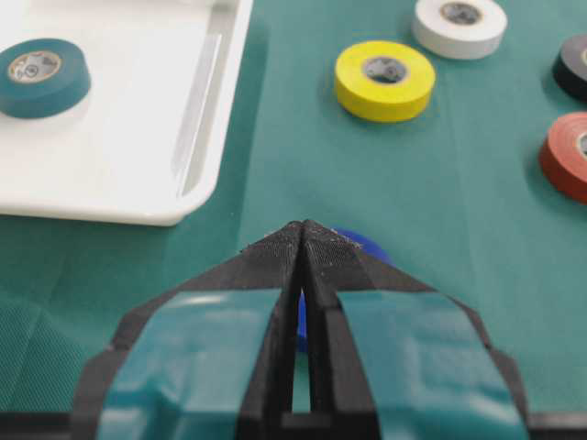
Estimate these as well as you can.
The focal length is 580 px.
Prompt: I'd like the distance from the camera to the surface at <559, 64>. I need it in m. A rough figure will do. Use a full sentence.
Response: The camera is separated from the surface at <559, 64> by 0.48 m.

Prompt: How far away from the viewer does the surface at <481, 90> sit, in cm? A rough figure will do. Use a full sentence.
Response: Seen from the camera, the surface at <481, 90> lies at a depth of 47 cm.

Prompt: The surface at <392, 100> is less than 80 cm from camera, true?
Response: Yes.

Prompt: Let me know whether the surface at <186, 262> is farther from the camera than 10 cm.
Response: Yes.

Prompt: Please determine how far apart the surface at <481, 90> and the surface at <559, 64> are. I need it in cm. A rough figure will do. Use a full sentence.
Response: The surface at <481, 90> and the surface at <559, 64> are 7 cm apart.

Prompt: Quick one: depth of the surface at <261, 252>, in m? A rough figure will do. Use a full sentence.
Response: From where the picture was taken, the surface at <261, 252> is about 0.12 m away.

